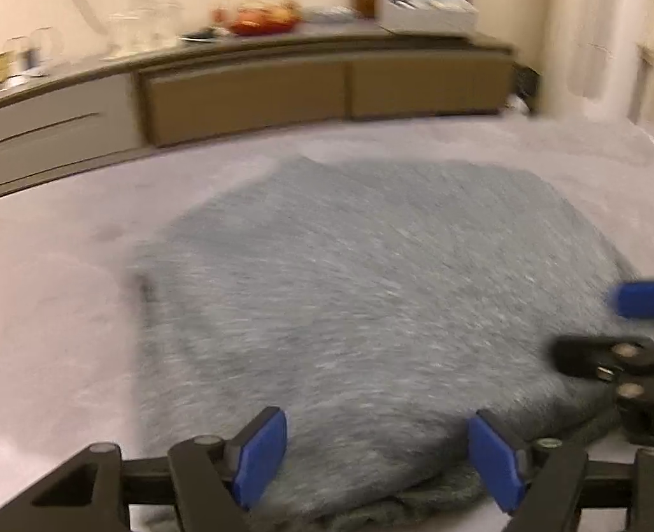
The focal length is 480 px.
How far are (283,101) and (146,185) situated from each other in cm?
95.0

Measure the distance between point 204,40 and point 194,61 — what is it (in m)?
0.10

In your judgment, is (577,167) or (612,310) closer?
(612,310)

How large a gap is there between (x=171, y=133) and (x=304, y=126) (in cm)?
37.5

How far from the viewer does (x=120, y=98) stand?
3.818ft

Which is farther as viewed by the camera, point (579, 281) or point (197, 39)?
point (197, 39)

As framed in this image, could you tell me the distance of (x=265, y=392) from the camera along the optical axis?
16.9 centimetres

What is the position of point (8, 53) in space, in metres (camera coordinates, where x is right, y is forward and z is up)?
(-1.069, 1.196, 0.722)

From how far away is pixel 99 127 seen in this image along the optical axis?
118.9 cm

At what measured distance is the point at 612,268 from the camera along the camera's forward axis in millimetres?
213

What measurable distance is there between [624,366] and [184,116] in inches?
50.23

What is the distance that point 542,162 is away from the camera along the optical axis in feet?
1.35

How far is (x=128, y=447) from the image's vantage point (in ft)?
0.61

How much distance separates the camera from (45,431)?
191 millimetres

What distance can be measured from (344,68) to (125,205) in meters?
1.02

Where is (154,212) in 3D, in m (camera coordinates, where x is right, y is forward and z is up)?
(-0.136, 0.356, 0.043)

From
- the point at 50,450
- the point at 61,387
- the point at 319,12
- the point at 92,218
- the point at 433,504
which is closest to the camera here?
the point at 433,504

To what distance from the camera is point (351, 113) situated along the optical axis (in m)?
1.33

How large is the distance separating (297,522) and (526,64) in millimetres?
1930

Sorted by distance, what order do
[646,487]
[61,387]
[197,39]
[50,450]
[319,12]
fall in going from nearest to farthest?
[646,487]
[50,450]
[61,387]
[197,39]
[319,12]

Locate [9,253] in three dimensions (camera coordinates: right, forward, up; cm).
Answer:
(-26.0, 32.4, 1.6)

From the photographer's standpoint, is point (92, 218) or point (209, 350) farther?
point (92, 218)

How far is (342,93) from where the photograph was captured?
128.9 cm
